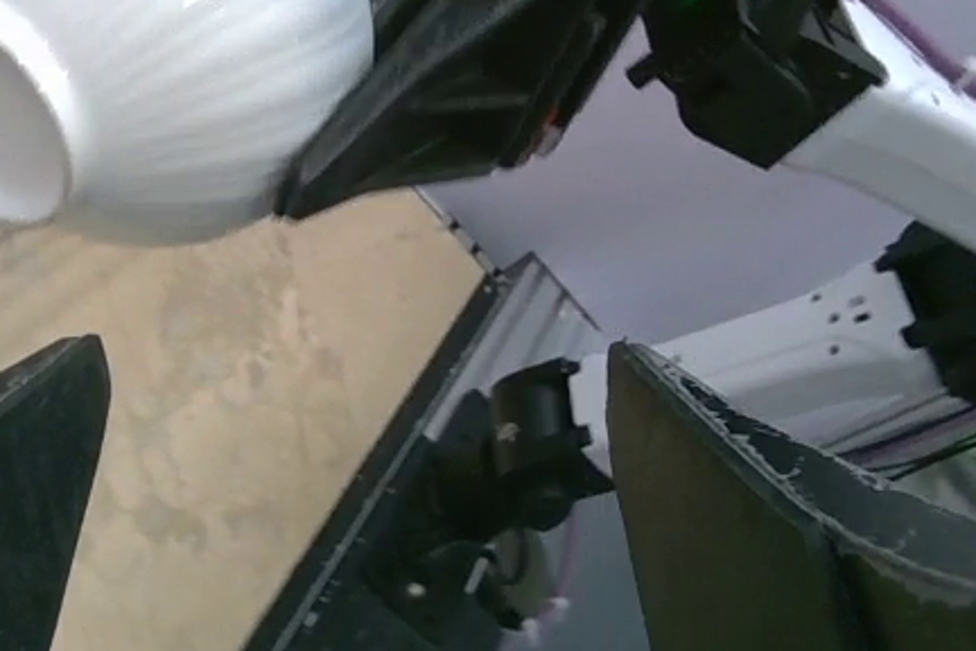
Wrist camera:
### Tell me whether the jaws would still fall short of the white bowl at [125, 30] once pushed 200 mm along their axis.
no

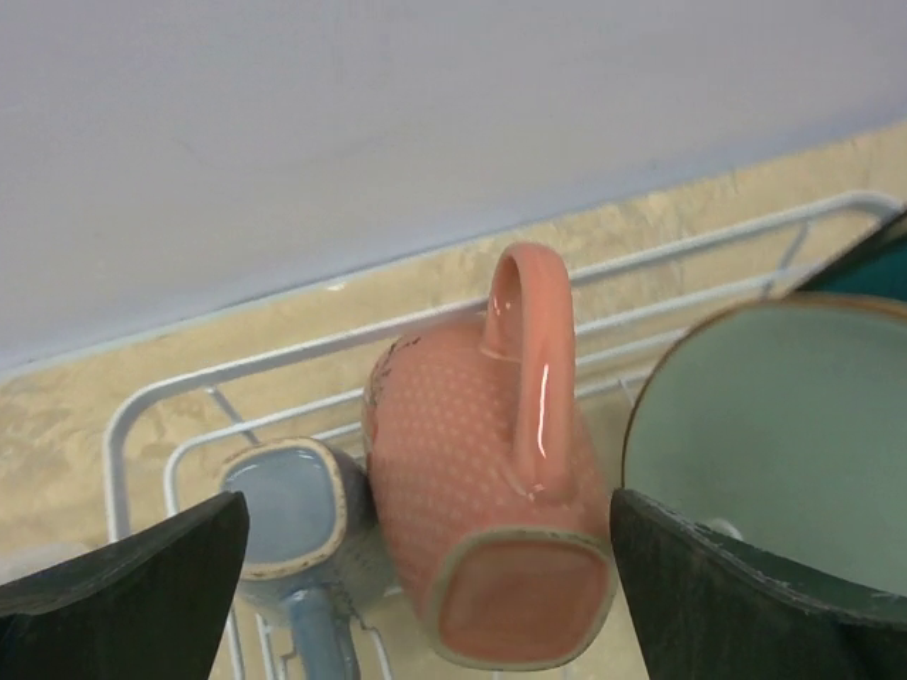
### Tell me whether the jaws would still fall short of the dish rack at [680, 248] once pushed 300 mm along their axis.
no

